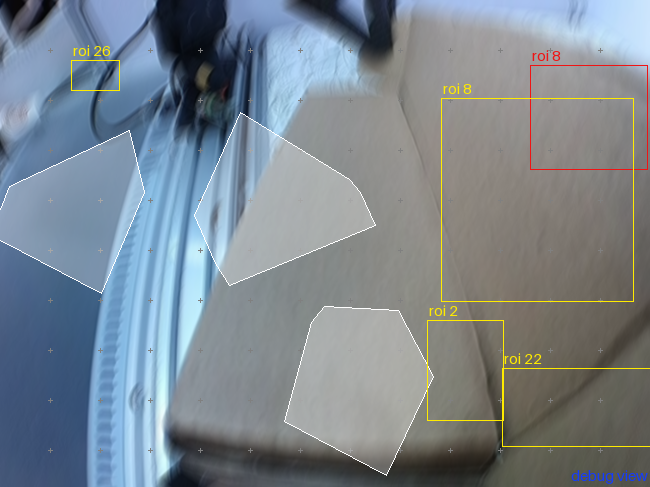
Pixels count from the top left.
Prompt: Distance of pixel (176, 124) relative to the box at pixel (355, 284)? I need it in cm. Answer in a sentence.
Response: It comes to 40.5cm.

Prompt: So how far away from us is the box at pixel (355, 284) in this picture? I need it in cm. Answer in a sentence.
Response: The box at pixel (355, 284) sits about 6.6cm away.

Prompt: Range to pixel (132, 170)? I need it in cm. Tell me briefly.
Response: Roughly 36.2cm.

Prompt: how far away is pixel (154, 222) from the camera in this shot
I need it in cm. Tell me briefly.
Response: 30.9cm.

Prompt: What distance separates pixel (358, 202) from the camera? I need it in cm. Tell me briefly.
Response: Depth: 8.6cm.

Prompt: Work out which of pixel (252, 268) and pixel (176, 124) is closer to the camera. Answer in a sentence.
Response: The closer one is pixel (252, 268).

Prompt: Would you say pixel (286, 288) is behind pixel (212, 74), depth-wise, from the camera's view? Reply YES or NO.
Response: NO

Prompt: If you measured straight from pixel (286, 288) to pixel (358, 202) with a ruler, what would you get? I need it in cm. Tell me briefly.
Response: Approximately 3.2cm.

